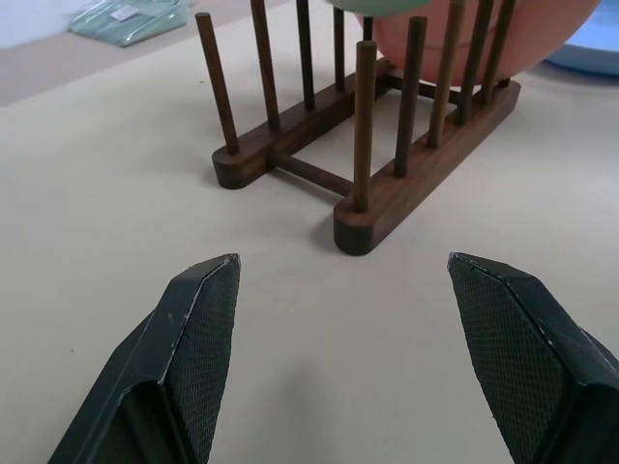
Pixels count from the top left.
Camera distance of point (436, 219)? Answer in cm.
20.6 centimeters
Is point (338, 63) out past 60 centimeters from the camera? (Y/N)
N
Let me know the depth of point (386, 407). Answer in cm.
13.1 centimeters
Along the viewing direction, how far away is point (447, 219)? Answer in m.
0.205 meters
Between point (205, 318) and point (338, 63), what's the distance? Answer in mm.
253 millimeters
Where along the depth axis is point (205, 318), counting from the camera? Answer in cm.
7.5 centimeters
